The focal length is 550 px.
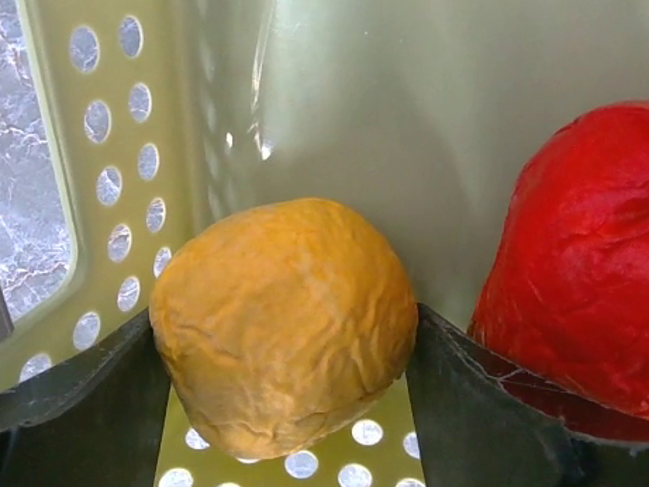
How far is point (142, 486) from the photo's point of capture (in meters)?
0.112

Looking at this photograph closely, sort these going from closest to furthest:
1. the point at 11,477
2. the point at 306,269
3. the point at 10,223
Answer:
the point at 11,477
the point at 306,269
the point at 10,223

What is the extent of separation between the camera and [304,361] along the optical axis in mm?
110

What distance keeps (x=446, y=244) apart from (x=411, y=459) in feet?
0.194

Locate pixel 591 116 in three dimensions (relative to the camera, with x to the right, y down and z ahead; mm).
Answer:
(47, -22, 99)

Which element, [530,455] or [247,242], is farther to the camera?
[247,242]

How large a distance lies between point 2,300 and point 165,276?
35mm

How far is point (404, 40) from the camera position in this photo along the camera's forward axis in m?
0.125

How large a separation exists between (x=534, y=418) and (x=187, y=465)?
3.93 inches

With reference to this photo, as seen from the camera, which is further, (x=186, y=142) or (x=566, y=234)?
(x=186, y=142)

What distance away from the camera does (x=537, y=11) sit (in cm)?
11.6

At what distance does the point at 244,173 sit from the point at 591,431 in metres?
0.108

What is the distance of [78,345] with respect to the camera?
0.387 feet

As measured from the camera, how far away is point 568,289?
0.091 meters

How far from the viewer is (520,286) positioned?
101 mm

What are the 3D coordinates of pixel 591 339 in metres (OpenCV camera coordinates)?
(0.043, 0.015, 0.090)

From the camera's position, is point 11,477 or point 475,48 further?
point 475,48

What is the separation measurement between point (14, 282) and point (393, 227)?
146 millimetres

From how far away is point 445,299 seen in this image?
0.154 m

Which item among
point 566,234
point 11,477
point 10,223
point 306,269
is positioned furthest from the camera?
point 10,223

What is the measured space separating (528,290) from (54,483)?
0.264ft

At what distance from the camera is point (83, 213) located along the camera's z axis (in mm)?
112

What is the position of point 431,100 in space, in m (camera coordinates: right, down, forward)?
(0.025, -0.033, 0.129)
